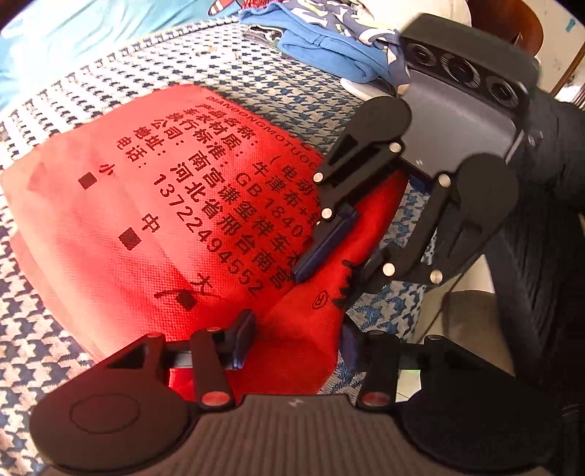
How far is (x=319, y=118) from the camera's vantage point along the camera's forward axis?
278 mm

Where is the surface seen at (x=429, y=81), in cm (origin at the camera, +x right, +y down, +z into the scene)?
(8.0, -10.4, 12.4)

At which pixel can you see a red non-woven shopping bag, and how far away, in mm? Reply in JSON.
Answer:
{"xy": [146, 238], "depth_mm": 135}

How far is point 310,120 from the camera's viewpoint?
27.5cm

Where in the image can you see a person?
(548, 256)

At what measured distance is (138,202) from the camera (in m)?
0.138

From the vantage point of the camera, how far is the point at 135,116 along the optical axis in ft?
0.517

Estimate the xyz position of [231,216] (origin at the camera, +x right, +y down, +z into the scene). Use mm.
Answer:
(-39, -23, 162)

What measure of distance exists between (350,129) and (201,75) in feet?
0.726

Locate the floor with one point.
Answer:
(468, 315)

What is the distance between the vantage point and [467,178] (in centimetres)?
12.2

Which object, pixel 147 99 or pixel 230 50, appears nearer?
pixel 147 99

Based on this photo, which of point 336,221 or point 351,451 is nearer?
point 351,451

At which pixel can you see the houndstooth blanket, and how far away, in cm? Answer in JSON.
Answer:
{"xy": [256, 73], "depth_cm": 29.6}

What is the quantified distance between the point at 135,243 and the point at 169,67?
0.271 meters

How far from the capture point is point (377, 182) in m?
0.157

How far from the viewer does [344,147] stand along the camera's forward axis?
168mm

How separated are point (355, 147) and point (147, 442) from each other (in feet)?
0.576

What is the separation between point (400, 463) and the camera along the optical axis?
1.34 inches

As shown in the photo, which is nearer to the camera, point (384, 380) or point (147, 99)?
point (384, 380)

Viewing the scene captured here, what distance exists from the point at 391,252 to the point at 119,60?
405mm
